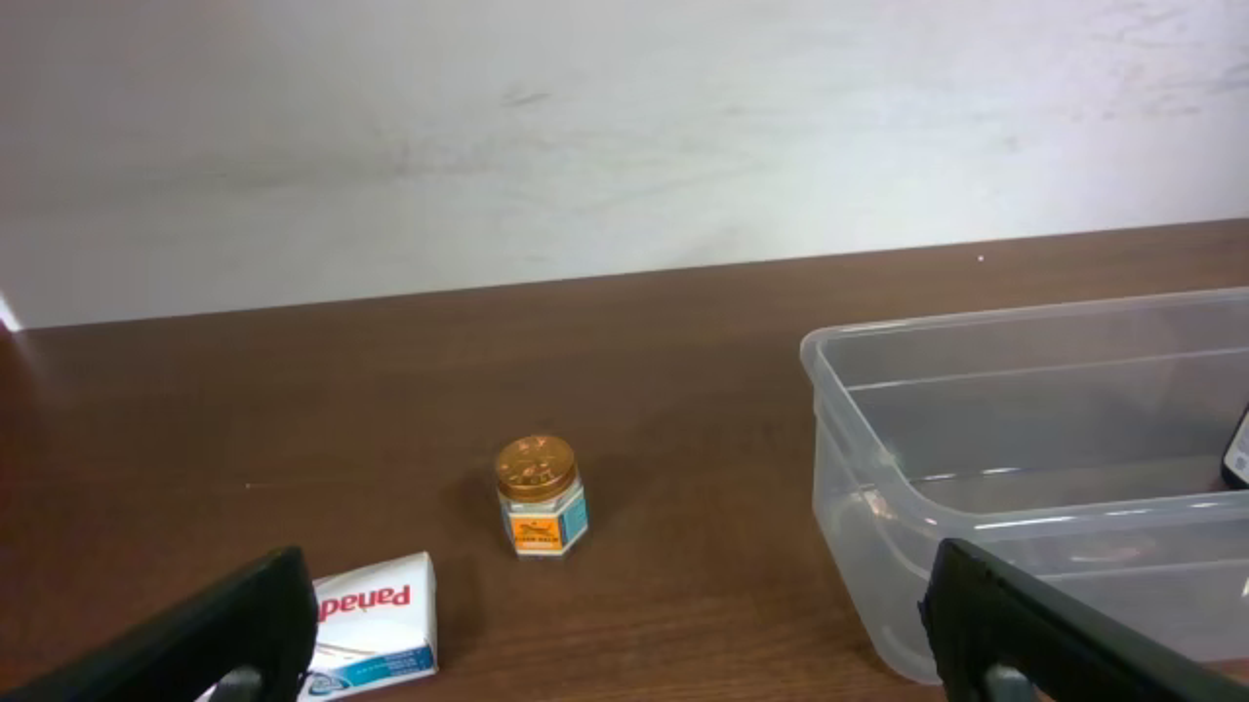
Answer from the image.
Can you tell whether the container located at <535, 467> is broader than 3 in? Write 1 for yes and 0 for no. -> 0
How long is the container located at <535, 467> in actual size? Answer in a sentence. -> The overall length of the container located at <535, 467> works out to 6.0 cm.
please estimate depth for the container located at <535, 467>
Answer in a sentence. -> Measured from the camera, the container located at <535, 467> is 30.4 cm away.
